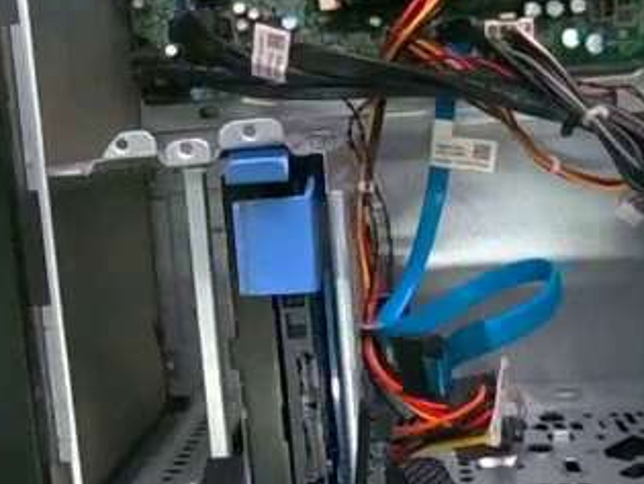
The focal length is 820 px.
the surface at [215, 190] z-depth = 9.0 inches
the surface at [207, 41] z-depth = 11.5 inches
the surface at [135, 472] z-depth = 11.6 inches
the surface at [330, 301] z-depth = 9.2 inches
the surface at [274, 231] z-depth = 8.7 inches
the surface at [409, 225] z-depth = 14.6 inches
